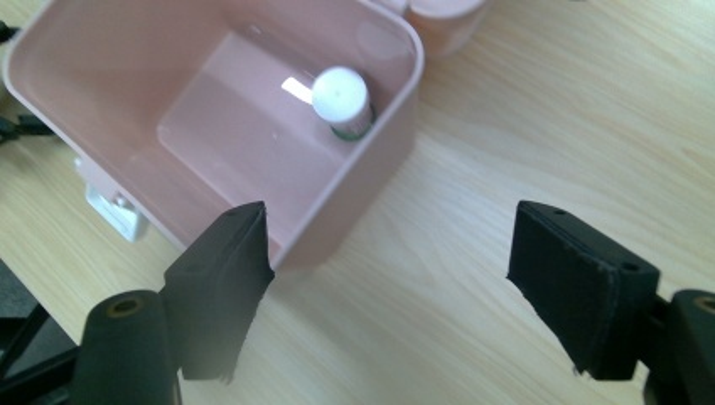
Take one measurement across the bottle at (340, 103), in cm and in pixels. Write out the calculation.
Real size ≈ 3.8 cm
Endpoints: (323, 120), (364, 83)
Apparent size = √((364 - 323)² + (120 - 83)²) = 55 px
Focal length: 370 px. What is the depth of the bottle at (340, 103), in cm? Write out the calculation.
Distance from the camera = focal length × real size / apparent size = 370 × 3.8 / 55 = 25.6 cm
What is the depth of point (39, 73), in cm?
23.5
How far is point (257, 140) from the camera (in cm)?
32.3
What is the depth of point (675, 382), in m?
0.061
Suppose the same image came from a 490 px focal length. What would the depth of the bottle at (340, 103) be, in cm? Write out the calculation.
Distance from the camera = focal length × real size / apparent size = 490 × 3.8 / 55 = 33.9 cm
